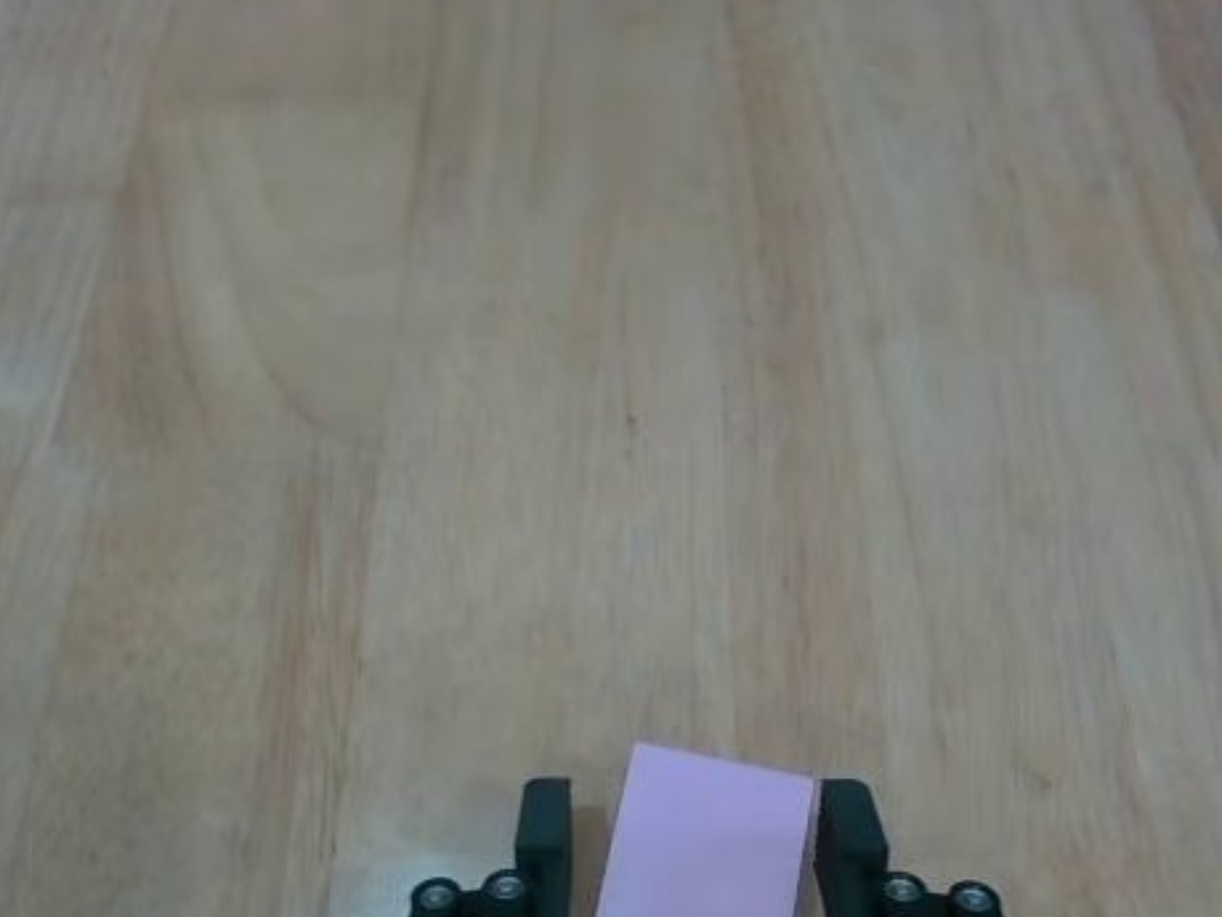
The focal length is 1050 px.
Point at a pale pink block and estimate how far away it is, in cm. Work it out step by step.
Pixel: (707, 851)
Edges: (615, 837), (797, 875)
Size in the image = √((797 - 615)² + (875 - 837)²) = 186 px
Actual size ≈ 2.9 cm
Distance from the camera = focal length × actual size / size in the image = 1050 × 2.9 / 186 = 16.4 cm
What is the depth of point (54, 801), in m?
0.201
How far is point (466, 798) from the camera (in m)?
0.199
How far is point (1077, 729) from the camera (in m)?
0.201
